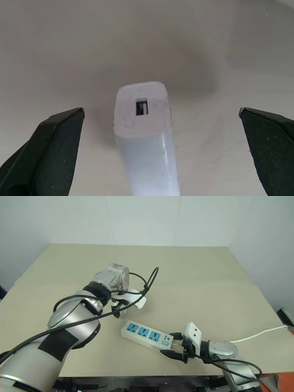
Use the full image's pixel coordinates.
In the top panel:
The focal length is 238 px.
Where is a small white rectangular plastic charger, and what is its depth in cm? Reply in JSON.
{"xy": [146, 142], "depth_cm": 9.1}
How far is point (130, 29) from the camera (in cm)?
9.9
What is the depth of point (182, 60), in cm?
10.7
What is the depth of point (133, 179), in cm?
10.3
